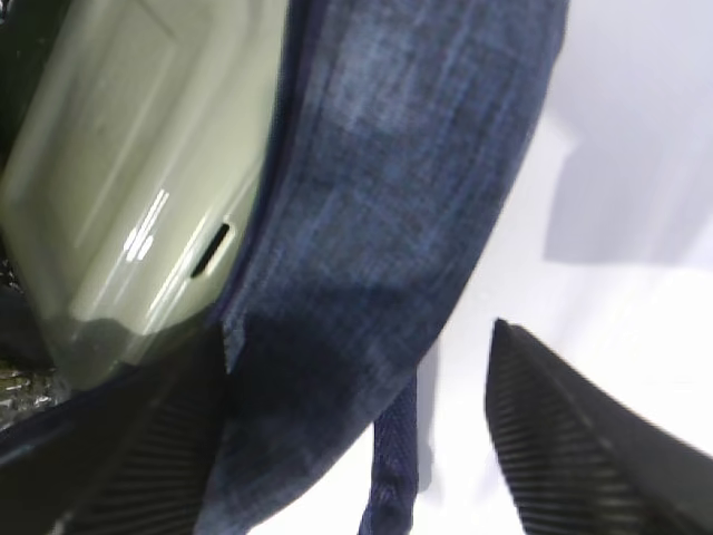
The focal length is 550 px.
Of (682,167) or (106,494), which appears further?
(682,167)

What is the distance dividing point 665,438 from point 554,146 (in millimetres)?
98

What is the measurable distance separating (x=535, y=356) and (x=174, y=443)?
0.06 metres

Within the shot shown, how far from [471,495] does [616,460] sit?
0.375 feet

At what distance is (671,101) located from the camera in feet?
0.47

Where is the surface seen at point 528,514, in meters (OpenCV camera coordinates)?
(0.030, 0.048, 0.099)

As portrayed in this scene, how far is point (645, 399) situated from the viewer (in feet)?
0.49

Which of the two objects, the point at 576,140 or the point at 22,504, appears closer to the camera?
the point at 22,504

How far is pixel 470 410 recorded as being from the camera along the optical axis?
17.3 cm

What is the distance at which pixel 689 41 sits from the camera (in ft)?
0.47

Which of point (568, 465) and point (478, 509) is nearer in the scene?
point (568, 465)

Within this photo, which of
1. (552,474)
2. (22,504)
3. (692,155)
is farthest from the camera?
(692,155)

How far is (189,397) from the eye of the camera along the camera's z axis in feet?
0.32

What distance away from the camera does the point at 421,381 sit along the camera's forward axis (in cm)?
18.1

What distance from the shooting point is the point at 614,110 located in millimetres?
149

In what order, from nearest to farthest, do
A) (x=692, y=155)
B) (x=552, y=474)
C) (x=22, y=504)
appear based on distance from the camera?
(x=22, y=504), (x=552, y=474), (x=692, y=155)

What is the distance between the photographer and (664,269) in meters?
0.14

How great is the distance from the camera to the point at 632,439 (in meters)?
0.08

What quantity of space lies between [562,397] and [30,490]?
0.07m

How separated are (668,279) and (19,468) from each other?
14.6 cm

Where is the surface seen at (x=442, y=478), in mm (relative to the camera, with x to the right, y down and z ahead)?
(27, 75, 177)

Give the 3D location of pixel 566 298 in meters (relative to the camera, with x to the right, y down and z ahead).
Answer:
(0.060, 0.015, 0.158)

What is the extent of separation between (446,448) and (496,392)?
2.82 inches
